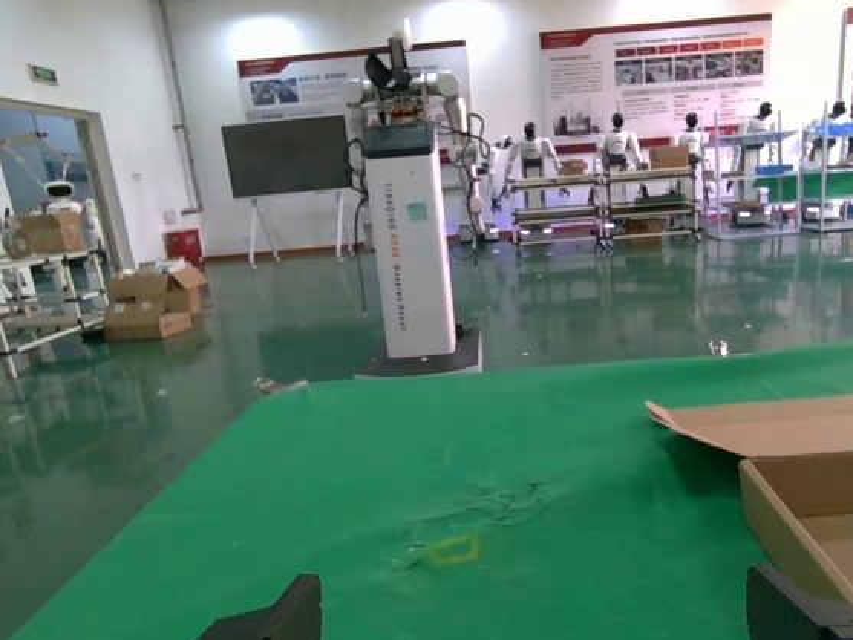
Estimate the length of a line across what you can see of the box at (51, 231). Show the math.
Physical size ≈ 30.1 cm
Edge pixels: (50, 214), (54, 253)
Size in the image = √((54 - 50)² + (253 - 214)²) = 39 px
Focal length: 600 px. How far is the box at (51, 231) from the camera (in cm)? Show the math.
Depth = focal length · physical size / size in the image = 600 · 30.1 / 39 = 463.1 cm
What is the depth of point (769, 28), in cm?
632.3
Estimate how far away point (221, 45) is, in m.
6.61
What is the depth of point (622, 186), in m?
6.03
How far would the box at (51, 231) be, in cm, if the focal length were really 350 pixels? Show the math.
Depth = focal length · physical size / size in the image = 350 · 30.1 / 39 = 270.1 cm
